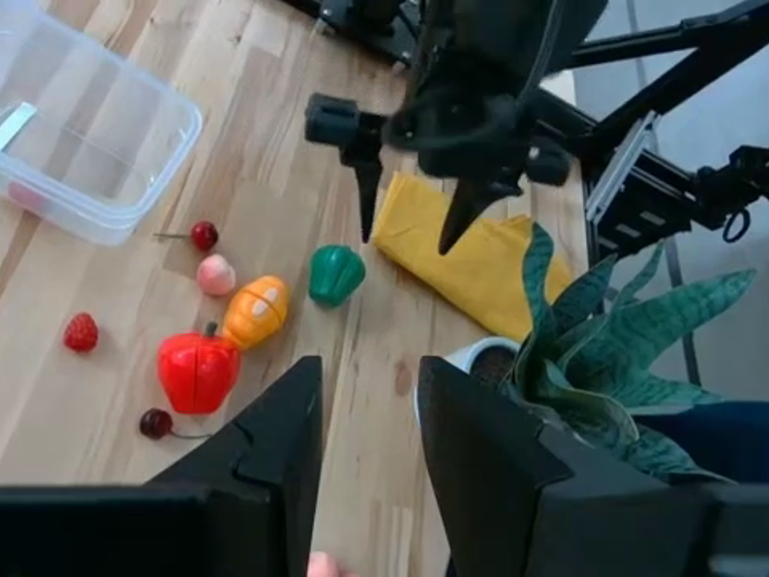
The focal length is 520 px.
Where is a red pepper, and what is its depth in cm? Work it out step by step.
Location: (197, 358)
Edges: (188, 334), (215, 411)
Size in the image = sqrt((215 - 188)^2 + (411 - 334)^2) = 82 px
True size ≈ 5.8 cm
Depth = focal length * true size / size in the image = 520 * 5.8 / 82 = 36.8 cm
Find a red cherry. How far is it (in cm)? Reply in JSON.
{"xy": [202, 233], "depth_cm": 43.2}
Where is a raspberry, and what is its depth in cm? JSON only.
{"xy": [80, 330], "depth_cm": 36.3}
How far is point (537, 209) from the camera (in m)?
0.654
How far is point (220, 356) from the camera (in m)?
0.367
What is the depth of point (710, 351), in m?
2.266
